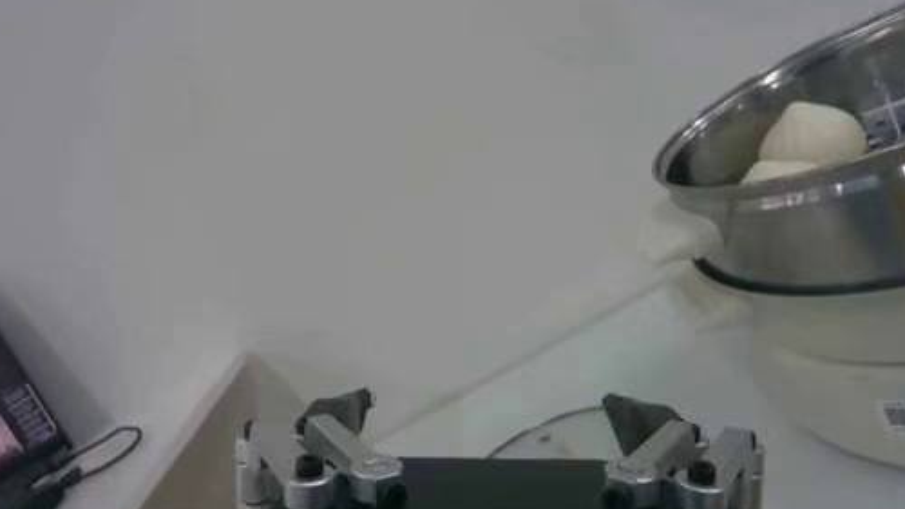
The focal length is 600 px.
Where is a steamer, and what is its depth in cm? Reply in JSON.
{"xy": [862, 192], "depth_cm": 29.4}
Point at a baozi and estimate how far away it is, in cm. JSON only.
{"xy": [808, 129], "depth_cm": 45.4}
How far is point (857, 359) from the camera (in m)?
0.353
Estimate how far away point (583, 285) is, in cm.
75.3
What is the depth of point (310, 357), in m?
0.775
